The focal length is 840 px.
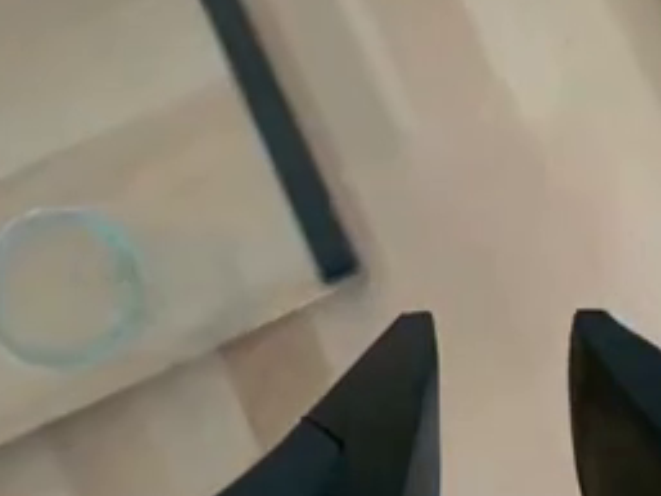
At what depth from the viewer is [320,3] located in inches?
17.10

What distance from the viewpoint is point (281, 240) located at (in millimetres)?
385

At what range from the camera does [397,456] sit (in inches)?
2.73

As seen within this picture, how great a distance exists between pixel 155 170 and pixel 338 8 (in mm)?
130

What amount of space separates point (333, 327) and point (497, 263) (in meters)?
0.09

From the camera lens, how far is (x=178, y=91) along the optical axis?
0.39 metres

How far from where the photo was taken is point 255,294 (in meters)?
0.38

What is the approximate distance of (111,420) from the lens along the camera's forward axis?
42.2 cm

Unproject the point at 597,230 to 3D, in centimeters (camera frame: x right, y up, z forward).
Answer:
(13.7, 0.9, 41.6)

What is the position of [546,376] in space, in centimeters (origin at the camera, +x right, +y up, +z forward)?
(10.9, -6.4, 41.2)

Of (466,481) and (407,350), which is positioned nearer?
(407,350)

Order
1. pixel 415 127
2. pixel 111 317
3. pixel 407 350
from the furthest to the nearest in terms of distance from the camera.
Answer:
1. pixel 415 127
2. pixel 111 317
3. pixel 407 350

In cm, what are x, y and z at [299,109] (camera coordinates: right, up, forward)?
(-1.5, 7.1, 42.8)

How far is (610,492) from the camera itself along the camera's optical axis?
0.09m

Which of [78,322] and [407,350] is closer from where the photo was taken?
[407,350]

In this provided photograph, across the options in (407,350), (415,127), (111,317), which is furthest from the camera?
(415,127)

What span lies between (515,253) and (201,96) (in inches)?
6.75

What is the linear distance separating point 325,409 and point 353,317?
13.48 inches

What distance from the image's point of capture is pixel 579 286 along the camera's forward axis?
0.41 meters

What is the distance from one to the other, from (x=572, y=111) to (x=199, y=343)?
218 mm

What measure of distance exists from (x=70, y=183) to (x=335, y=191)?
0.12m

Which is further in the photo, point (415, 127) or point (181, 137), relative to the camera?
point (415, 127)

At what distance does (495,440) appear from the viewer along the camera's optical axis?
411 mm
